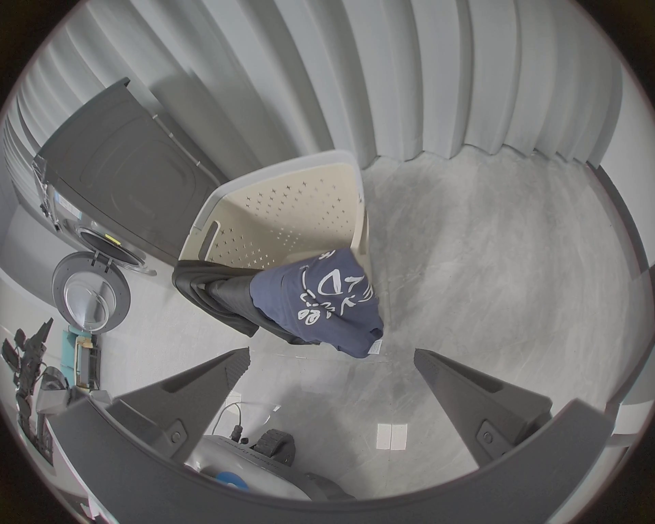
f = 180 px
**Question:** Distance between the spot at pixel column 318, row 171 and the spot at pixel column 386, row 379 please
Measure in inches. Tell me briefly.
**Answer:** approx 20.2 inches

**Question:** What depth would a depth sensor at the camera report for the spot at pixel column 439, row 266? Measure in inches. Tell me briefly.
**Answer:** Maybe 18.6 inches.

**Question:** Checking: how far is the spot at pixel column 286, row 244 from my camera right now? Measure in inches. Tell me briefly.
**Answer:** The camera is 23.7 inches from the spot at pixel column 286, row 244.

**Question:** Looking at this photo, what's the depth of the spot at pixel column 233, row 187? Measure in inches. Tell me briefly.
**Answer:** The spot at pixel column 233, row 187 sits about 15.1 inches away.

